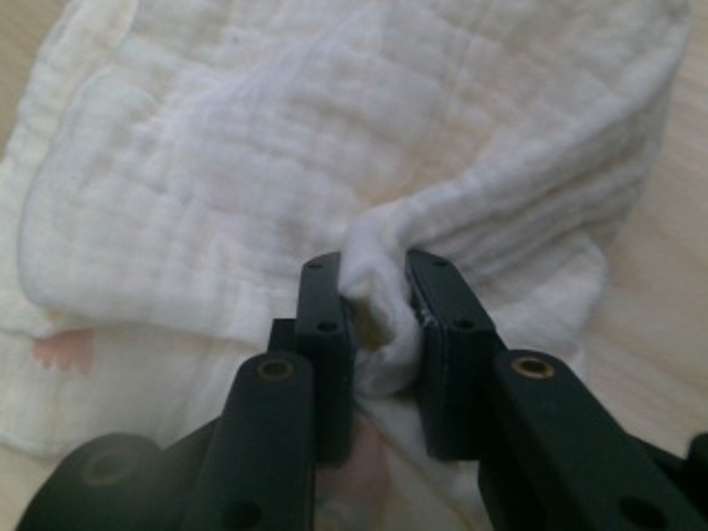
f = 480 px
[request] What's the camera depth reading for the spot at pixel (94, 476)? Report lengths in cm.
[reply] 4.9 cm.
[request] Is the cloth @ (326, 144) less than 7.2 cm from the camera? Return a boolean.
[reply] False
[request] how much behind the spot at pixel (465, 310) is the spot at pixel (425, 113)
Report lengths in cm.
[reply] 3.8 cm.
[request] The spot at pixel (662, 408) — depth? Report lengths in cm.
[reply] 10.6 cm.
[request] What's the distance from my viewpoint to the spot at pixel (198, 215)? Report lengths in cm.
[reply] 10.5 cm.
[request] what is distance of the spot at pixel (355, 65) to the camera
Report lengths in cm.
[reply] 11.9 cm.
